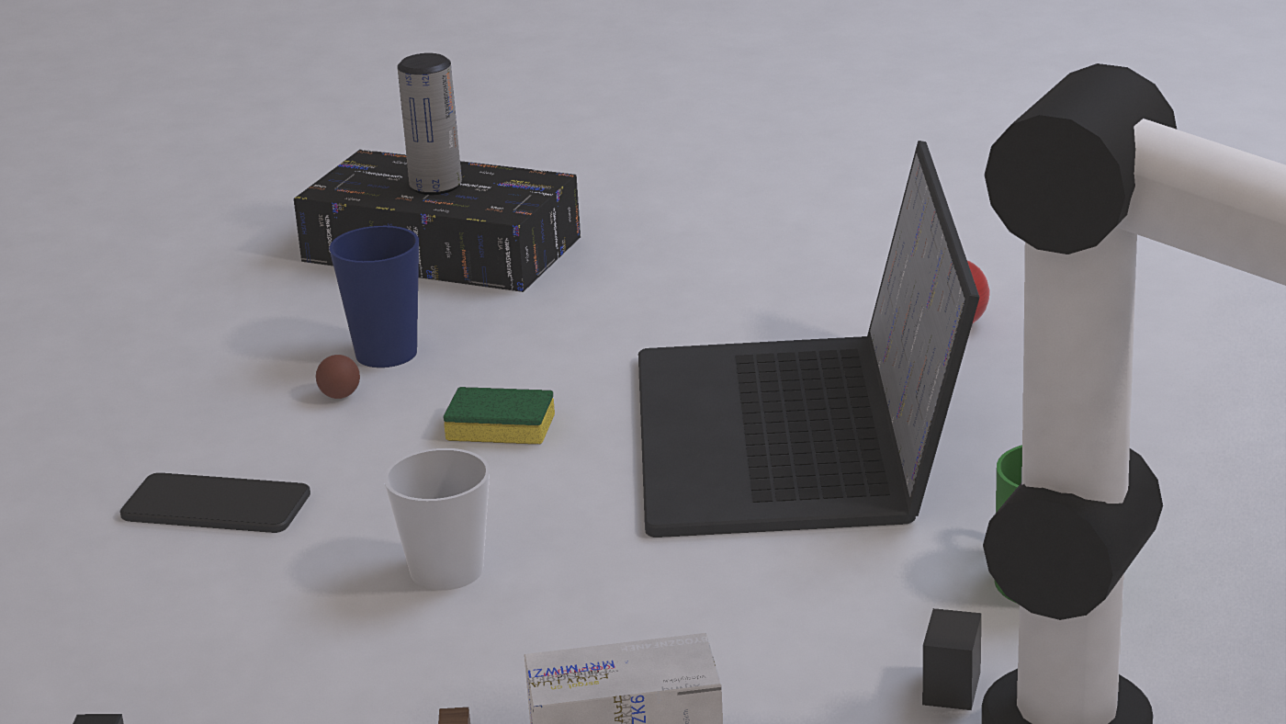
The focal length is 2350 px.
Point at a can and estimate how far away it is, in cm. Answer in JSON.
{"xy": [429, 123], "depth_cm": 231.7}
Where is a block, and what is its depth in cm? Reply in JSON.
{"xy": [952, 659], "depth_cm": 163.7}
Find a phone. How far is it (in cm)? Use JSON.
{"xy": [216, 503], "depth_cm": 195.1}
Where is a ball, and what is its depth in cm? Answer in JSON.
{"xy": [337, 376], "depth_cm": 210.1}
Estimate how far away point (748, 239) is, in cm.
239.4
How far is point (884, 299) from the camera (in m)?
2.106
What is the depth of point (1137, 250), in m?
2.323
